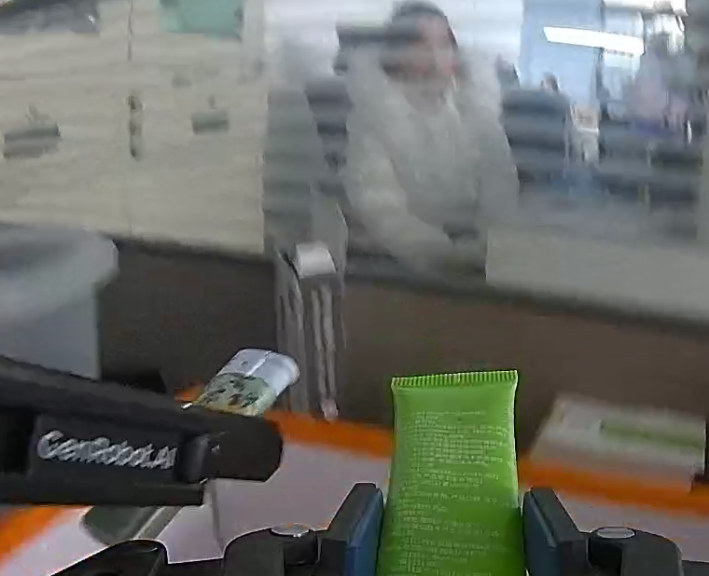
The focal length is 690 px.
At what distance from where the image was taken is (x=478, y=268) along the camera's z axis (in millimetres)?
426

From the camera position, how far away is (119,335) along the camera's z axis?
0.577m

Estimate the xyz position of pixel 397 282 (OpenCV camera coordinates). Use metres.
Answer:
(0.028, -0.003, 0.446)

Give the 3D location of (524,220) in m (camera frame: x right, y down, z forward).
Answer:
(0.100, -0.041, 0.404)

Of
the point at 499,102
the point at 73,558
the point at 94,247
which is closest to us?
the point at 73,558

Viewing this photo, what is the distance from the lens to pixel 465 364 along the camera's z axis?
435 millimetres

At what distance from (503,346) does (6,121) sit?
51.8cm

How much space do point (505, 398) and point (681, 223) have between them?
26.3 cm

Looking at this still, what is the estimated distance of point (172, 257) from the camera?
0.531 m

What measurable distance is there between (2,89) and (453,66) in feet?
1.506

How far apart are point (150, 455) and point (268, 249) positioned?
0.382m

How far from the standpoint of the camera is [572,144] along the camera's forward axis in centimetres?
38.0

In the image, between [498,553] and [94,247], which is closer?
[498,553]

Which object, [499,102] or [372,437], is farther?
[499,102]

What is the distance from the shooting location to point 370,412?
474 mm

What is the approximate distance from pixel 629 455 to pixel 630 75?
0.693 feet

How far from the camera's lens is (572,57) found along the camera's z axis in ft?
1.204

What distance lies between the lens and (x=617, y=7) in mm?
347

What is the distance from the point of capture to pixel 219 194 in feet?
1.658

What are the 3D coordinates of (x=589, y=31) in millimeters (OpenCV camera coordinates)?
(128, -147, 358)

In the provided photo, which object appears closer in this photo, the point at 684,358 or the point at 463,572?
the point at 463,572

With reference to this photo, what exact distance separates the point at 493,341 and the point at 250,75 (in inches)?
9.67

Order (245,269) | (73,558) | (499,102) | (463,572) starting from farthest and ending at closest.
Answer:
1. (245,269)
2. (499,102)
3. (73,558)
4. (463,572)
